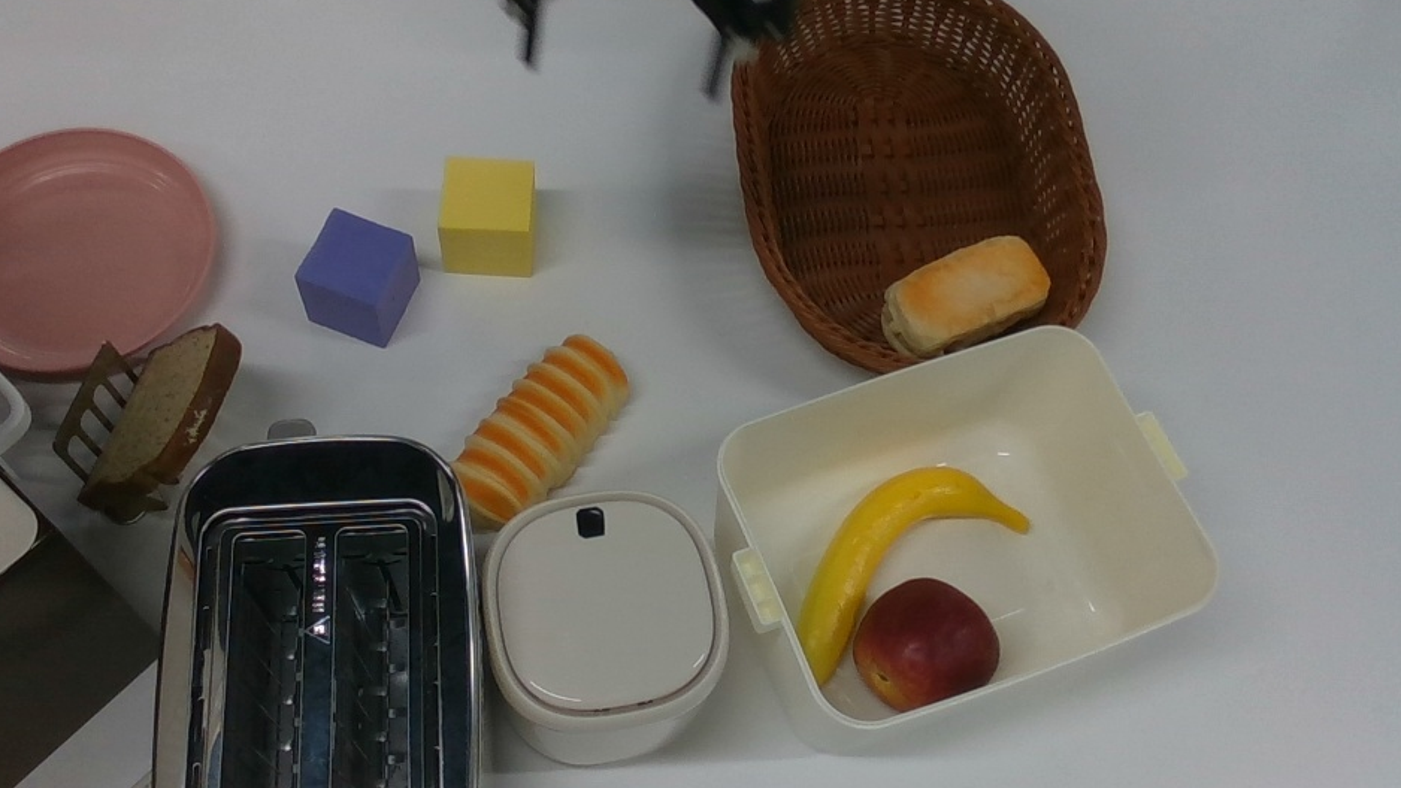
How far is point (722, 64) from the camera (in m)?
0.64
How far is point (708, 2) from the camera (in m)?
0.60
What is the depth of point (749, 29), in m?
0.63
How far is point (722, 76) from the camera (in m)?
0.65
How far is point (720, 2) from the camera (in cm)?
60.5
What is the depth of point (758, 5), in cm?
62.5
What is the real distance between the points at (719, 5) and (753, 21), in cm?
2.4
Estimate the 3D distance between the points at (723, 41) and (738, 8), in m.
0.02
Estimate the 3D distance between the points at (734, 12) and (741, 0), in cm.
1.9
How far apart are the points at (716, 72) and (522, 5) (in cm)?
9.9
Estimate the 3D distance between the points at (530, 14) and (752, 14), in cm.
10.4
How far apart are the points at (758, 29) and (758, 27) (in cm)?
0.1
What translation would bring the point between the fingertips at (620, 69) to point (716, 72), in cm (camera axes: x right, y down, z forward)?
4.6, 0.7, -2.0
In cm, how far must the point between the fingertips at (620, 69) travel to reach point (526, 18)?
5.7
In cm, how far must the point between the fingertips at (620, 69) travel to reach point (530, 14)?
5.7
